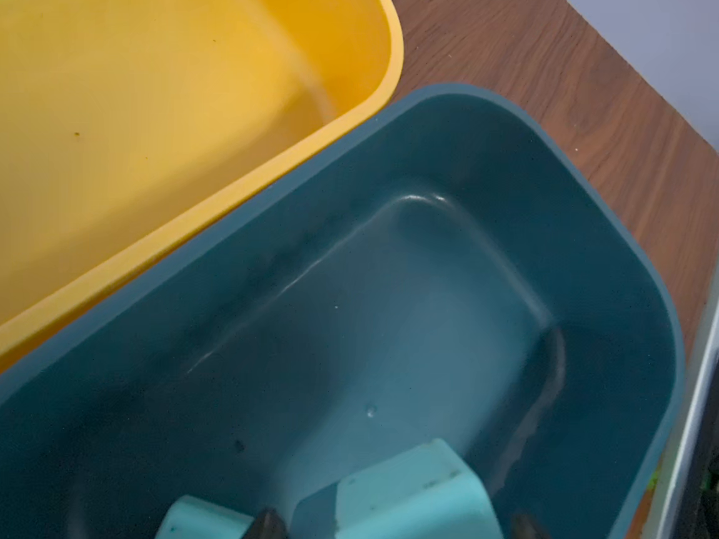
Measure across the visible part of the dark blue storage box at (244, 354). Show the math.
Physical span ≈ 22.9 cm
Edge pixels: (10, 370), (678, 326)
Apparent span = √((678 - 10)² + (370 - 326)²) = 669 px
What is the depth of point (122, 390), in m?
0.150
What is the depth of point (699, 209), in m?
0.330
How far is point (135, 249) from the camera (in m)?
0.114
